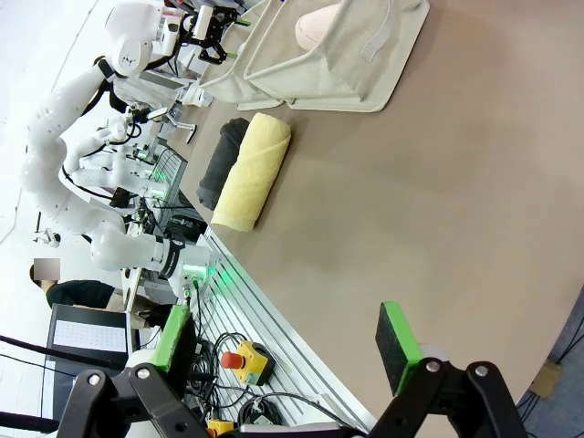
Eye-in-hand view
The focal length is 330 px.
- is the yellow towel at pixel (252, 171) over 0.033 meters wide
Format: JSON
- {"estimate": true}
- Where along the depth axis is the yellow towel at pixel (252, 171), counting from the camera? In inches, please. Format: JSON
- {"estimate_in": 22.3}
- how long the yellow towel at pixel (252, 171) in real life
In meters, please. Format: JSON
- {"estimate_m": 0.209}
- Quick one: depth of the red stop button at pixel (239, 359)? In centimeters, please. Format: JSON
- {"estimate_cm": 65.8}
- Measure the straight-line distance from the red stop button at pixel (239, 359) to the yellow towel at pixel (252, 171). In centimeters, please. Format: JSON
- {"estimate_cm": 39.4}
